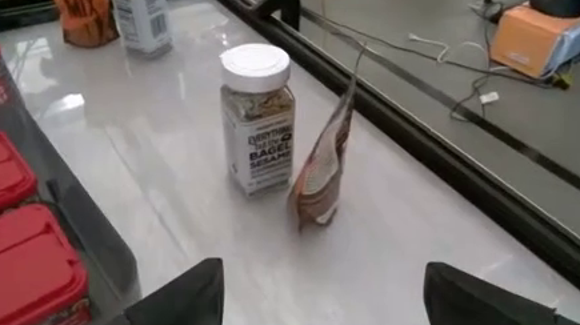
**Distance the end effector must still advance to come level with the orange-brown packet at [320, 161]?
(A) 185 mm (B) 356 mm**
A

**I need to point straight at the white-lidded jar at [254, 113]. How much left/right, how much up/down?
(A) right: 33 mm, up: 10 mm (B) left: 33 mm, up: 10 mm**
B

